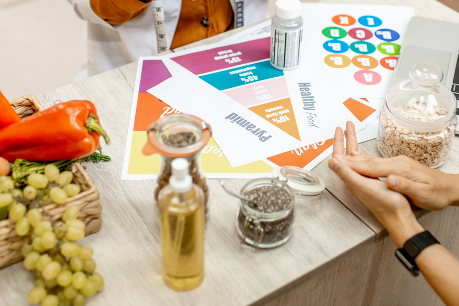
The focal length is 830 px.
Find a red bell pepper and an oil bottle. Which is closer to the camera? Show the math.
Red bell pepper: pixel (51, 134), depth ≈ 112.6 cm
Oil bottle: pixel (181, 228), depth ≈ 99.9 cm
Compare the depths: 99.9 < 112.6
Closer: oil bottle
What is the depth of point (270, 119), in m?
1.330
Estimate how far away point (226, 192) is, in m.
1.195
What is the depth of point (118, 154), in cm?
125.7
